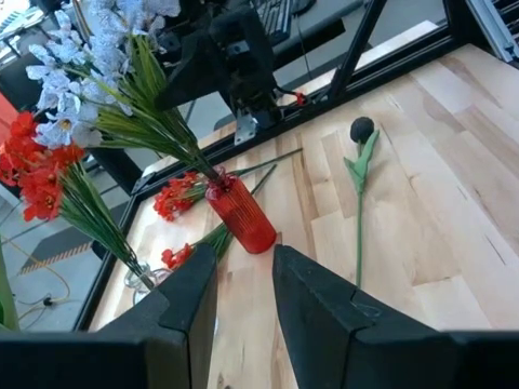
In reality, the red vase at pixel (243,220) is 4.9cm wide.
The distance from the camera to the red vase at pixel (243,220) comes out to 46.5cm.
